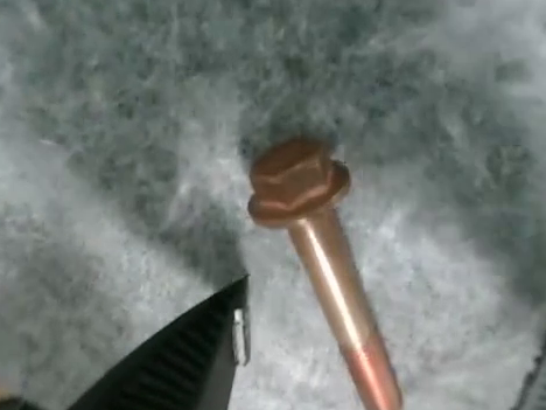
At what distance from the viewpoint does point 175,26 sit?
0.330 ft

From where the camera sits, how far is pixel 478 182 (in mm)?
110

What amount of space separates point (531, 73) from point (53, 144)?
97mm

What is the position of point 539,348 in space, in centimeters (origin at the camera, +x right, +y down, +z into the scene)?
(6.4, 3.5, 12.7)

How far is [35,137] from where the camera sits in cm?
11.1

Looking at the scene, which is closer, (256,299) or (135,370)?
(135,370)

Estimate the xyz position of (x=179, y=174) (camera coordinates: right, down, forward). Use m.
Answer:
(-0.020, -0.007, 0.113)

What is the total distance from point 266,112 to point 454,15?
0.039 meters

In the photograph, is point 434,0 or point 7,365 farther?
point 7,365

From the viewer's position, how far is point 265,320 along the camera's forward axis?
0.128m

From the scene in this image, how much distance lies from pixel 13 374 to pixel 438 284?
0.366ft

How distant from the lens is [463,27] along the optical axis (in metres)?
0.098

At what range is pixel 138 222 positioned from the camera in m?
0.119

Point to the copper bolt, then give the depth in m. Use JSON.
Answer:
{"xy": [322, 272], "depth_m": 0.113}

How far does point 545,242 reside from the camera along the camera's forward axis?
115 millimetres

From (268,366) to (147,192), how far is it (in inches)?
2.15

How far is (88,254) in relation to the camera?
0.402ft

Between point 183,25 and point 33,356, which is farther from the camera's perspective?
point 33,356
